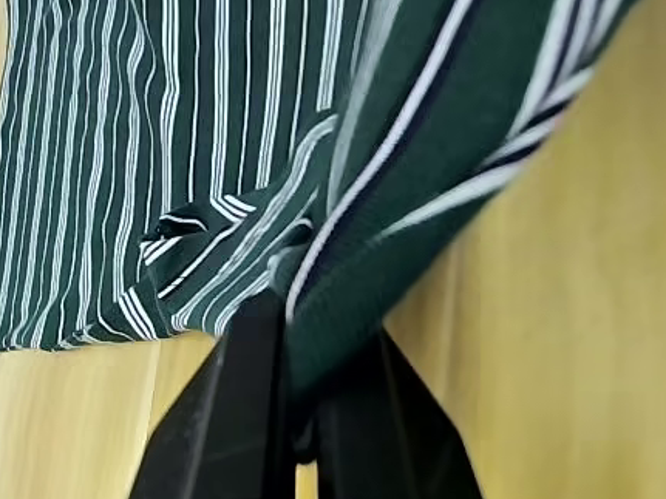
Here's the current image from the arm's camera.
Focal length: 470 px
Q1. what is distance between the surface at (309,6) and the surface at (594,122)
(Unit: inches) Round it. Reply in plain English.
A1. About 5 inches apart.

Q2. Where along the depth axis is the surface at (331,261), counting from the camera, in inches? Round it. Reply in plain English.
A2. 3 inches, roughly.

Q3. From the camera, how far is the surface at (68,336), in inches? Round it. Reply in plain English.
A3. Its depth is about 10 inches.

Q4. Compute the depth of the surface at (594,122) in camera coordinates. (Unit: inches) Round it. Reply in plain English.
A4. The surface at (594,122) sits about 6 inches away.

Q5. Let me know the depth of the surface at (405,331). (Unit: inches) Round it. Reply in plain English.
A5. It's 7 inches away.

Q6. Depth estimate for the surface at (251,5), please. (Unit: inches) Round it. Reply in plain English.
A6. It's about 8 inches away.

